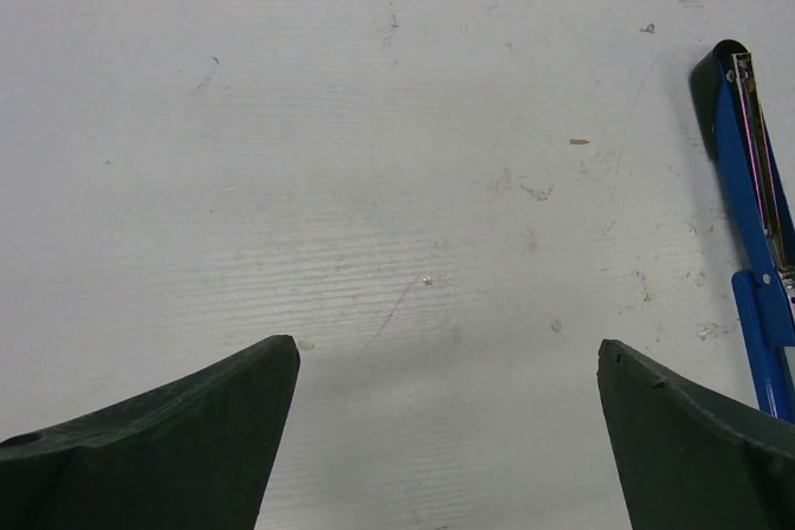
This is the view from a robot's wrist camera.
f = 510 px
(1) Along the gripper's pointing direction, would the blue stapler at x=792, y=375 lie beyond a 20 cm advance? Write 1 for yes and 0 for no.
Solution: 0
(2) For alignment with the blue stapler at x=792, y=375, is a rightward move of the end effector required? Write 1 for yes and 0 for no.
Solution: 1
